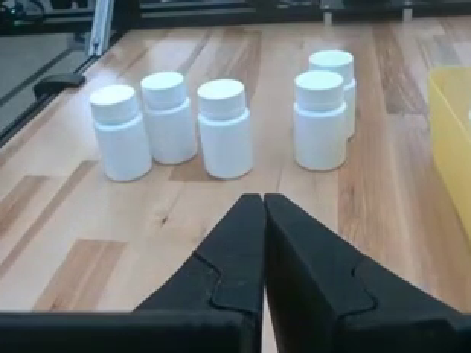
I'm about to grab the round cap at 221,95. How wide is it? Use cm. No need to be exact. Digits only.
3
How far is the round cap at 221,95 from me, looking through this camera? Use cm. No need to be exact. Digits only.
36
